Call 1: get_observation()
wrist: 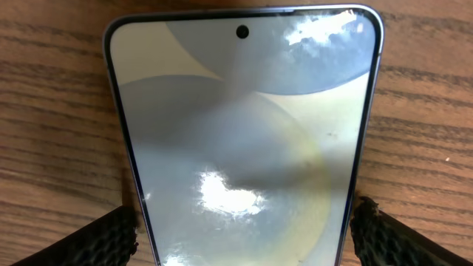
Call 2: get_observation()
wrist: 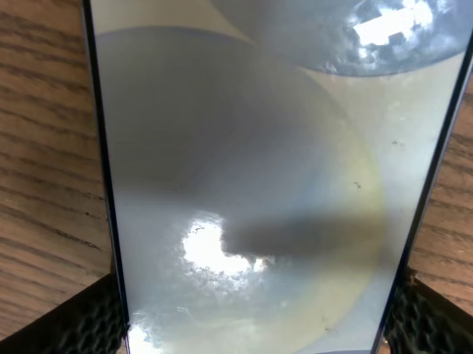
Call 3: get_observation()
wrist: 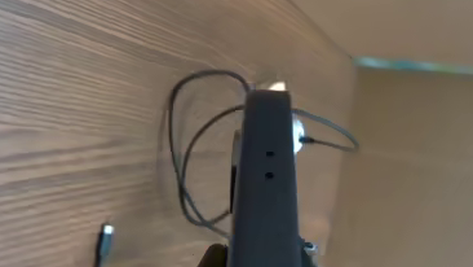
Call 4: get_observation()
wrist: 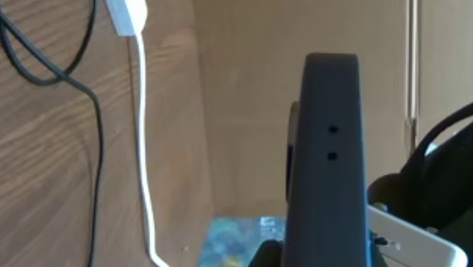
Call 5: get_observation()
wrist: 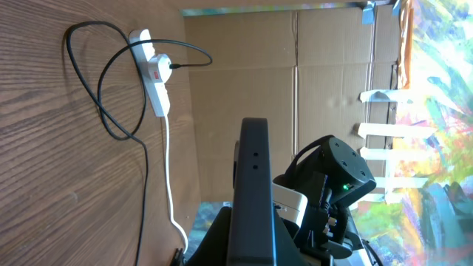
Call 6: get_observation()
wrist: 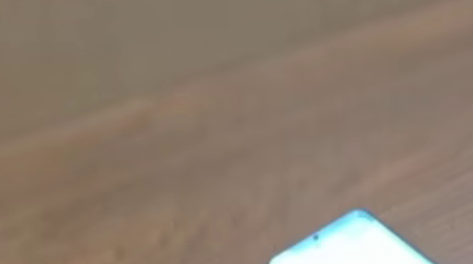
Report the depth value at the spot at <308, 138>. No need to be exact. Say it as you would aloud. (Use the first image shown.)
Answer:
Eighty-one millimetres.
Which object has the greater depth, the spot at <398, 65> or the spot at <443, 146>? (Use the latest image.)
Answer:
The spot at <398, 65>.
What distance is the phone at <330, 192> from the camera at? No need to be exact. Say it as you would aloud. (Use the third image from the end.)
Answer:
Eighty-six millimetres.
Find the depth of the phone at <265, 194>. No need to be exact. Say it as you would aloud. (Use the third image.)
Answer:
Eighty-seven millimetres.
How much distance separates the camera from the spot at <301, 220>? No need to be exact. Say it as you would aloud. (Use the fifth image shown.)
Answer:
One hundred sixty-three millimetres.
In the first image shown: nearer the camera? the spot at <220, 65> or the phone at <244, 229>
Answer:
The spot at <220, 65>.
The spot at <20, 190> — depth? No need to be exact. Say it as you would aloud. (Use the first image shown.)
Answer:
Ninety-one millimetres.
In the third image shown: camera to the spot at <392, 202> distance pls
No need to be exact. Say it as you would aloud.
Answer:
One thousand fourteen millimetres.
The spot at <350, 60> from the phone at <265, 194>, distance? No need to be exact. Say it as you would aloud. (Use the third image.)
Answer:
Nine hundred ninety-four millimetres.
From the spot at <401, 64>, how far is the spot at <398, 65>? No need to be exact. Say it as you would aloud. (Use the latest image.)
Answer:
Four millimetres.
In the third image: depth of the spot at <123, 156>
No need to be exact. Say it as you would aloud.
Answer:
Four hundred thirteen millimetres.
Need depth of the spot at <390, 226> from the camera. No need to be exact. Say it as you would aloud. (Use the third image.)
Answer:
One thousand ten millimetres.
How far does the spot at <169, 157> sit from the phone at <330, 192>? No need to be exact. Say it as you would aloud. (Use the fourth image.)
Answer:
Seven hundred forty-eight millimetres.
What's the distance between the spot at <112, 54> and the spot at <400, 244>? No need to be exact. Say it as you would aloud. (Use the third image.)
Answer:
Eight hundred fifty-nine millimetres.
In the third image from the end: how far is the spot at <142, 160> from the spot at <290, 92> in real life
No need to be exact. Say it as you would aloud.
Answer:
Four hundred sixty-one millimetres.
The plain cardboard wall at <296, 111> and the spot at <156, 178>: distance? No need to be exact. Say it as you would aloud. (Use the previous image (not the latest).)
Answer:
Six hundred sixty-six millimetres.
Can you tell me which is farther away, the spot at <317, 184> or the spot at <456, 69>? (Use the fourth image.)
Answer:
The spot at <456, 69>.
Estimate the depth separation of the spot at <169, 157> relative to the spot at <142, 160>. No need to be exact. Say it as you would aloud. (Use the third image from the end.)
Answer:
One hundred thirty-nine millimetres.
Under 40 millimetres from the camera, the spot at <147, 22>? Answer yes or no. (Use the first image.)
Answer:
No.
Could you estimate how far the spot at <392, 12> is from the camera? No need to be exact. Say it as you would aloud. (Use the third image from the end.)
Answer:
Nine hundred seventy-seven millimetres.
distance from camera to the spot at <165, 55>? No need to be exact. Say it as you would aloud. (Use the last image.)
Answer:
Six hundred twenty-six millimetres.
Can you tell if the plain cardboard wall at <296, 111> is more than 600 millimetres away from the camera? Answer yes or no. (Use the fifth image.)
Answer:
Yes.
